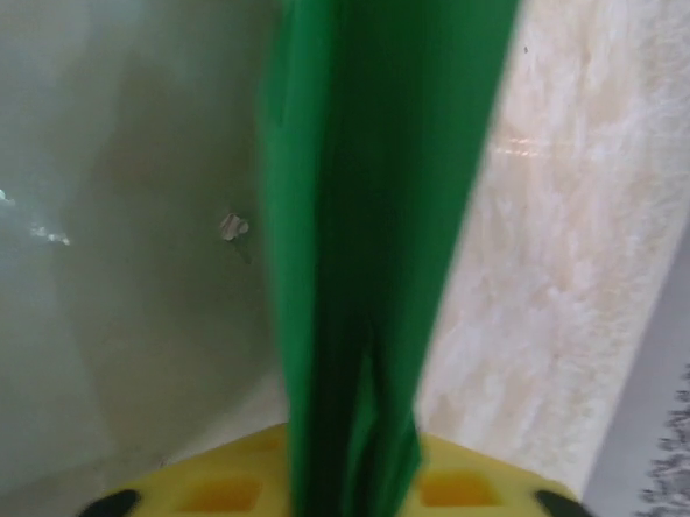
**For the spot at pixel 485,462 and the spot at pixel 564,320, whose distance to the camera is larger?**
The spot at pixel 564,320.

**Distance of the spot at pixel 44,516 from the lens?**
8.1 centimeters.

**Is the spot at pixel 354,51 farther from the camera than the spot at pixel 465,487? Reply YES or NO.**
YES.

